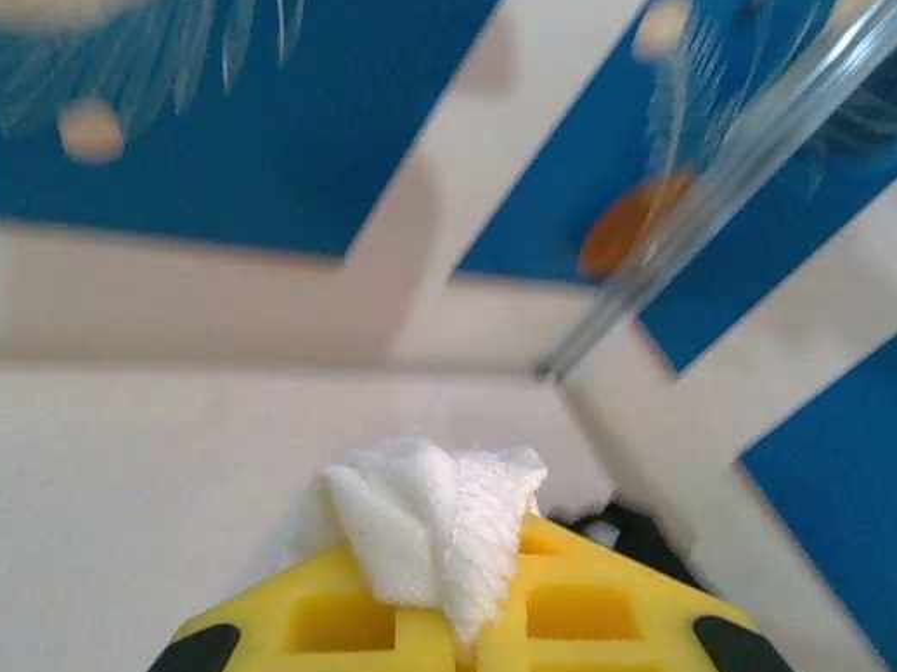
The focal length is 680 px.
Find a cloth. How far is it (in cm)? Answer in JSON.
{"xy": [430, 520], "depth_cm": 7.4}
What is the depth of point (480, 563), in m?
0.07
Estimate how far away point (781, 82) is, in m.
0.69
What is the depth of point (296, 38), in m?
0.44
